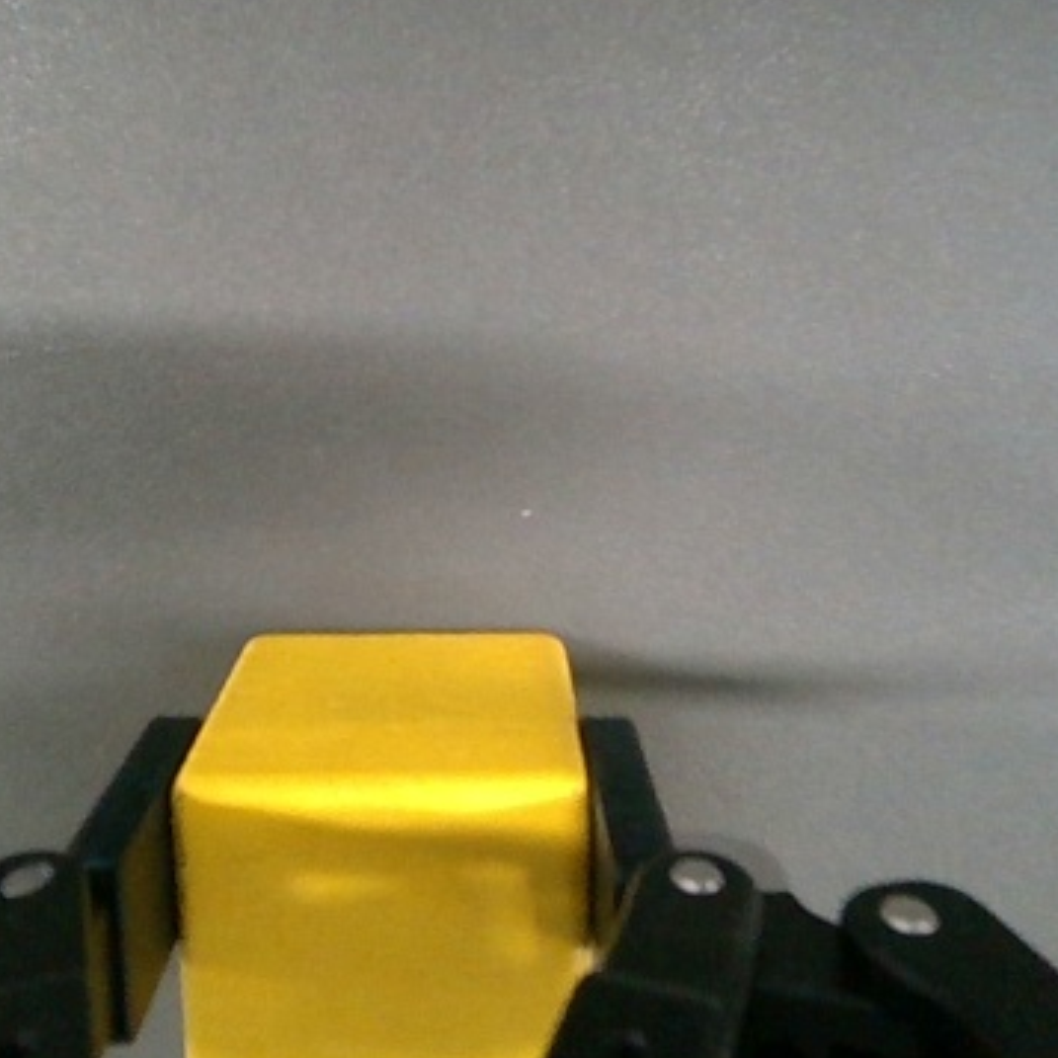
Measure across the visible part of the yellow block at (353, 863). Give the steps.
Physical size ≈ 4.7 cm
Opposite edges: (179, 863), (585, 863)
Apparent size = 585 - 179 = 406 px
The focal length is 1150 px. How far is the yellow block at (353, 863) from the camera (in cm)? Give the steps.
Distance from the camera = focal length * physical size / apparent size = 1150 * 4.7 / 406 = 13.3 cm
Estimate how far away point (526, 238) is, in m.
0.169
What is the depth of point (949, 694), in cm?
17.8
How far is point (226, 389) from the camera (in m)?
0.173
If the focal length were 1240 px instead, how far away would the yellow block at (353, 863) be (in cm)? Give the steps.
Distance from the camera = focal length * physical size / apparent size = 1240 * 4.7 / 406 = 14.4 cm
